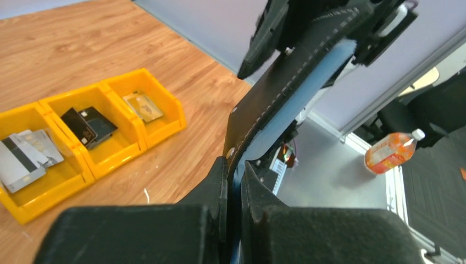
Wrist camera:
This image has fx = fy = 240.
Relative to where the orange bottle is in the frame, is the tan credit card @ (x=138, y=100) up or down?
up

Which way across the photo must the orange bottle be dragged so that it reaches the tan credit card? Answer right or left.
left

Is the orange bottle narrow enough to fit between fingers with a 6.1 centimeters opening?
nope

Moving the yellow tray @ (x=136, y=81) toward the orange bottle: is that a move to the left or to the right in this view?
right

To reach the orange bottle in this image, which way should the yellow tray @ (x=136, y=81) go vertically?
down

